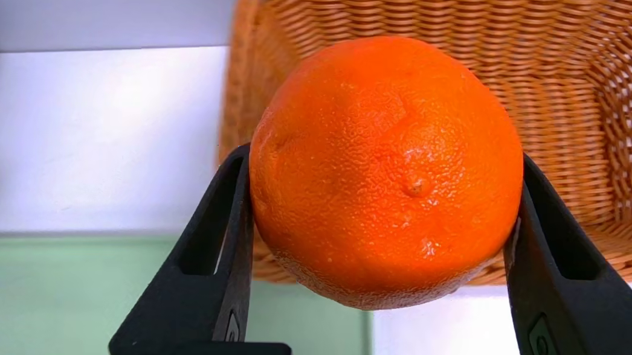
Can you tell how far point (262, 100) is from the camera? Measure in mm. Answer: 250 millimeters
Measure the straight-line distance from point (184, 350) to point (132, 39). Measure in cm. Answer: 34.2 centimeters
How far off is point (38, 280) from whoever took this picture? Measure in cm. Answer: 29.8 centimeters
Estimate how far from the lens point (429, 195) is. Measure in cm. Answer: 7.8 centimeters
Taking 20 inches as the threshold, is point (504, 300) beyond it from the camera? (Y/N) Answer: N
